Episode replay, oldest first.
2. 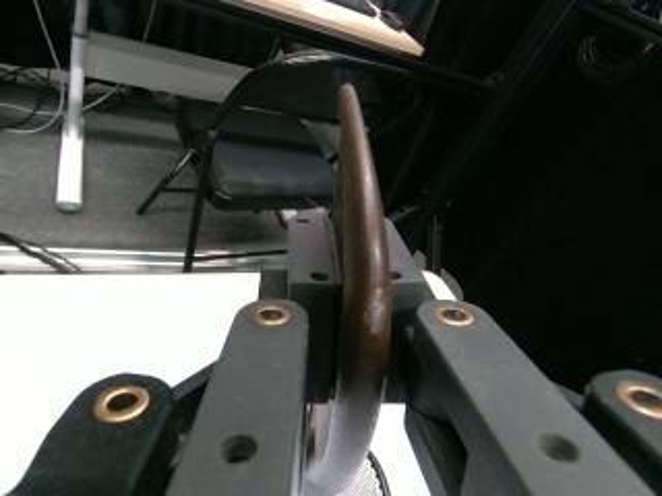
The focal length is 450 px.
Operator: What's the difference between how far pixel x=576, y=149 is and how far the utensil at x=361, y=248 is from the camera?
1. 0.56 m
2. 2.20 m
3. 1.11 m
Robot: 3
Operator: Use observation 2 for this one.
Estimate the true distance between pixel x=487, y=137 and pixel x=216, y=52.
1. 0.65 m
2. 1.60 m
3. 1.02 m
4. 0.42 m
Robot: 3
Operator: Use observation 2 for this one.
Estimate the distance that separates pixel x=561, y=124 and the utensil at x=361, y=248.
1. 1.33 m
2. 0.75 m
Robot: 1
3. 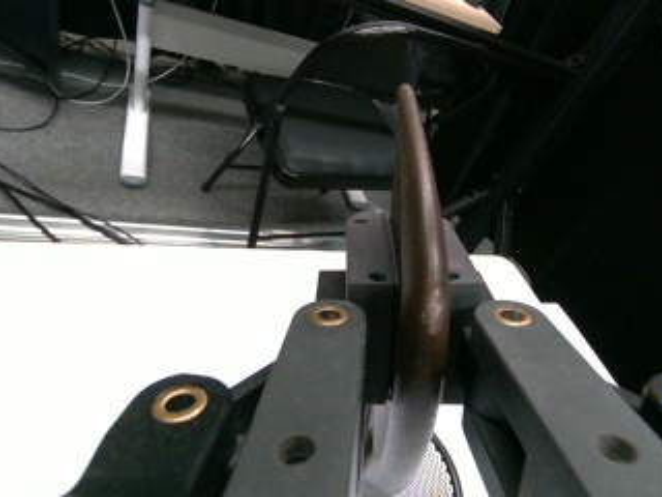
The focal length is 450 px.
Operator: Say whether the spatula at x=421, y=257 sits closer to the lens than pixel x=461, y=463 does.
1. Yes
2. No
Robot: 1
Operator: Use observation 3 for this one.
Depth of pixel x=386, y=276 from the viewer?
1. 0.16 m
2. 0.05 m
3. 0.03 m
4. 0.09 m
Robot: 4
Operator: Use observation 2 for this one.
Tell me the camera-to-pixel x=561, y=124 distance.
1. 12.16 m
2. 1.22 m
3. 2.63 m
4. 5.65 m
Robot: 2
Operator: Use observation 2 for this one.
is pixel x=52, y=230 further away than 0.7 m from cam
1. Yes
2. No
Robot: 1
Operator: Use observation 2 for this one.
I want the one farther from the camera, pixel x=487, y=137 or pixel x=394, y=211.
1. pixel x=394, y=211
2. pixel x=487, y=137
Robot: 1
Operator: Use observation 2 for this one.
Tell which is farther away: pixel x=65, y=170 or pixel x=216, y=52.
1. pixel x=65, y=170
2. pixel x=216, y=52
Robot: 2
